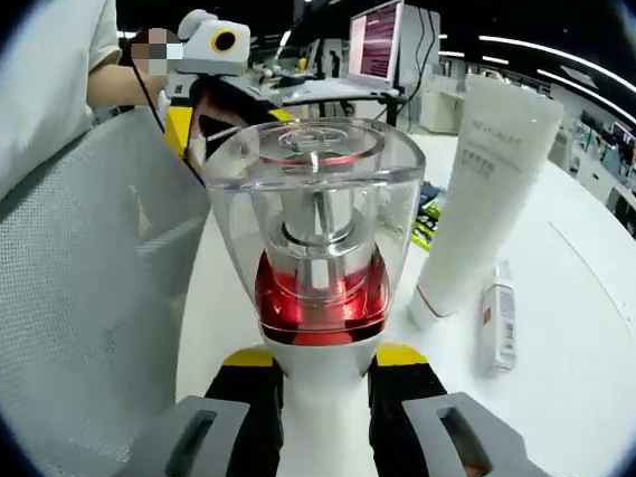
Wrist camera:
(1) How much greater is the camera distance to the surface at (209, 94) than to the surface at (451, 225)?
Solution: 8.3 cm
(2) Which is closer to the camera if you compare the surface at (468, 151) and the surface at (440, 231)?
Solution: The surface at (468, 151)
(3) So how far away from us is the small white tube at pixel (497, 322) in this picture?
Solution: 14.3 cm
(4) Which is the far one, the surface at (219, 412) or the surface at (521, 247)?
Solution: The surface at (521, 247)
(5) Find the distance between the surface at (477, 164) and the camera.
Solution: 9.9 cm
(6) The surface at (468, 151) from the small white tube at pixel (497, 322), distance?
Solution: 13.9 cm
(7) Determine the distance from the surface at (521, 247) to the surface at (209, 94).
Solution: 44.5 cm
